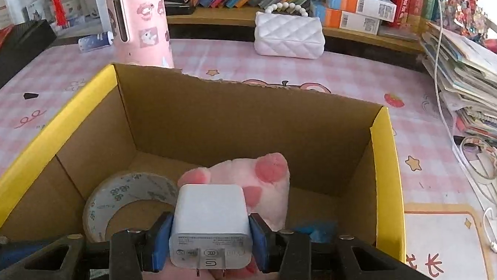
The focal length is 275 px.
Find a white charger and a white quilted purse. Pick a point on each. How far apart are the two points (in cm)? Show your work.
White charger: pixel (210, 227), depth ~ 11.7 cm
White quilted purse: pixel (288, 35), depth ~ 42.5 cm
Difference in the image plane ~ 27.2 cm
Depth difference = 42.5 - 11.7 = 30.8 cm
Distance = sqrt(difference in the image plane**2 + depth difference**2) = sqrt(27.2**2 + 30.8**2) = 41.1 cm
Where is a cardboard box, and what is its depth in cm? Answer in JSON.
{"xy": [255, 123], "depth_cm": 22.3}
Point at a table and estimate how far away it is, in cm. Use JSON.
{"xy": [347, 79], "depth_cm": 40.9}
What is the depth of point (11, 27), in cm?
59.2
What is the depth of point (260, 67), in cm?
43.6
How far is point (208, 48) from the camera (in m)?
0.496
